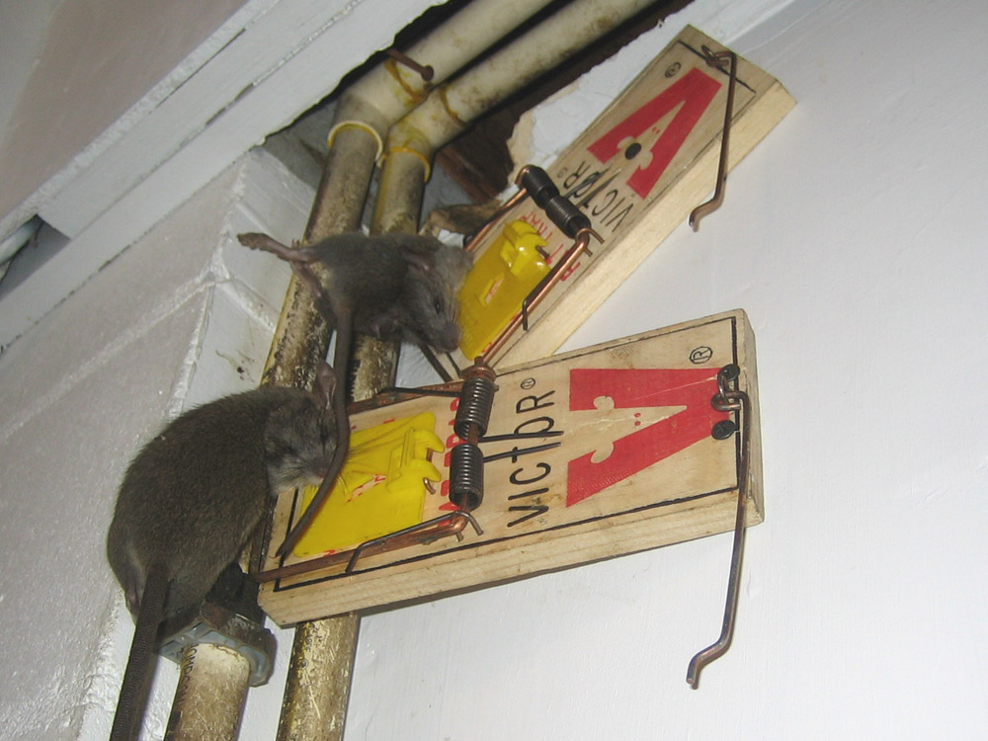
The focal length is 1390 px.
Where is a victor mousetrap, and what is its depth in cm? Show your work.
Pixel: (533, 472)
Edge pixels: (264, 571), (754, 393)
Size in the image = √((754 − 264)² + (571 − 393)²) = 521 px
Real size ≈ 17.1 cm
Depth = focal length × real size / size in the image = 1390 × 17.1 / 521 = 45.6 cm
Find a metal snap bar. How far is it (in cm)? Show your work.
Pixel: (733, 580)
Edge pixels: (695, 687), (739, 370)
Size in the image = √((739 − 695)² + (687 − 370)²) = 320 px
Real size ≈ 9.6 cm
Depth = focal length × real size / size in the image = 1390 × 9.6 / 320 = 41.7 cm
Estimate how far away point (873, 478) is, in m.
0.427
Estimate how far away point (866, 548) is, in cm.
41.6
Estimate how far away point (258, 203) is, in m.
0.652
